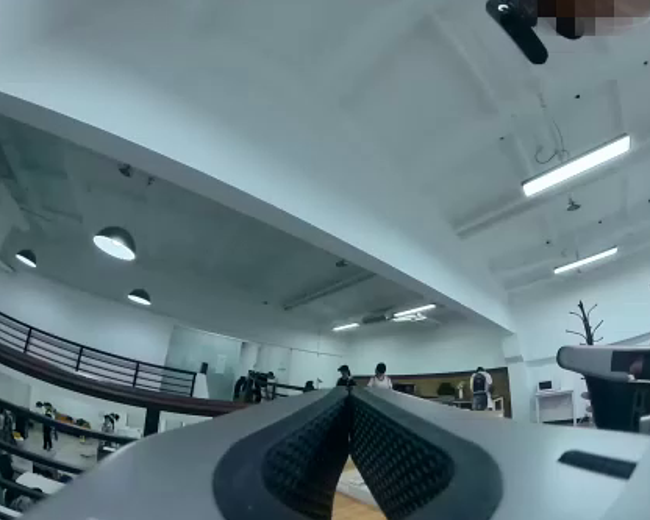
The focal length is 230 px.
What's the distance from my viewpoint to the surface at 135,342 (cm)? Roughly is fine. 464
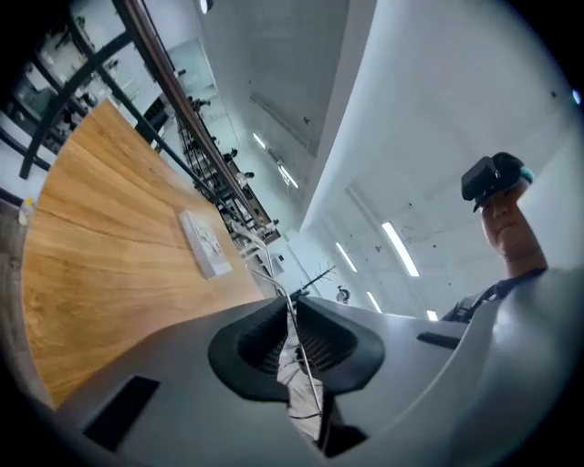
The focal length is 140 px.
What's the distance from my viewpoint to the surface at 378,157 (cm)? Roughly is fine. 233
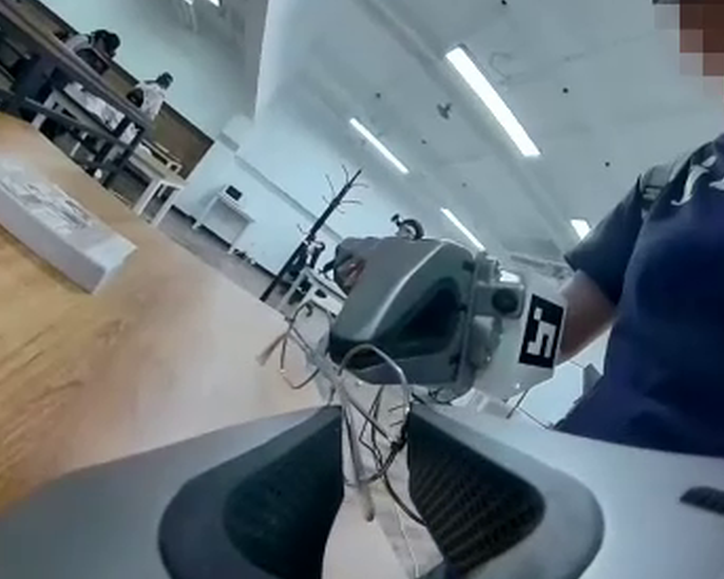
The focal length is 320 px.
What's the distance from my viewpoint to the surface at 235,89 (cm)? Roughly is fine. 455
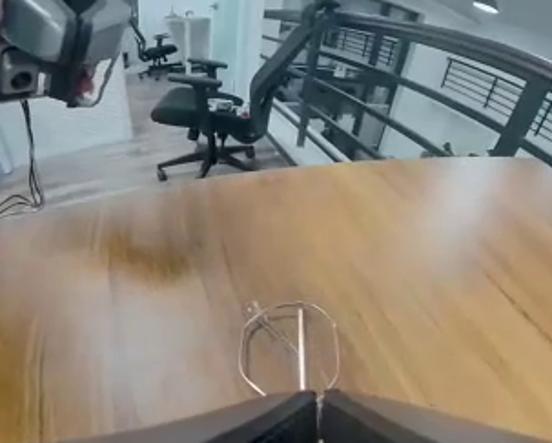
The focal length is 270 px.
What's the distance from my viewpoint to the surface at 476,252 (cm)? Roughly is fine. 20
